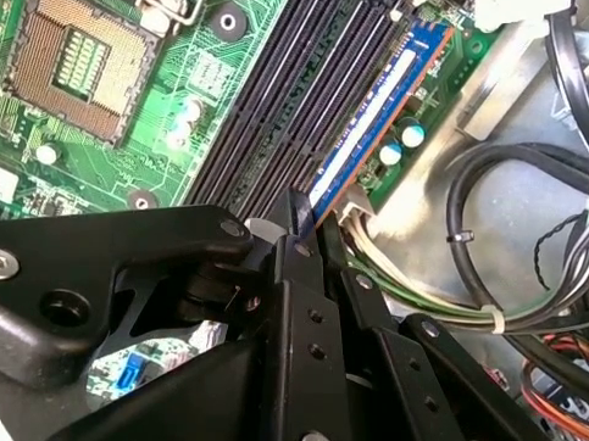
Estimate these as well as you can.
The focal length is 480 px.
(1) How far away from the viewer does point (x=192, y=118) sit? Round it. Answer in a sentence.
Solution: The distance from the camera to point (x=192, y=118) is 17 centimeters.
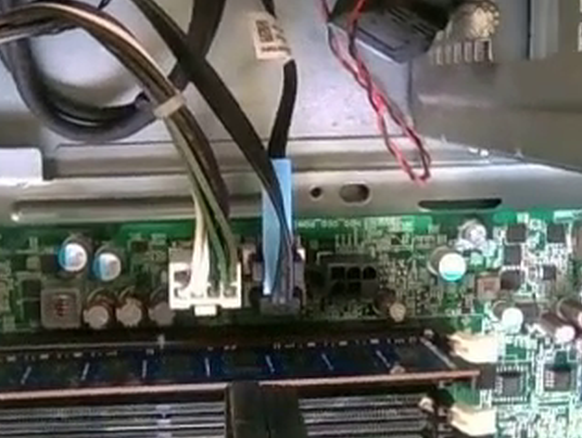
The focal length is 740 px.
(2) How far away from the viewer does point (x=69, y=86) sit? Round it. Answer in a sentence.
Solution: The distance from the camera to point (x=69, y=86) is 21 centimeters.
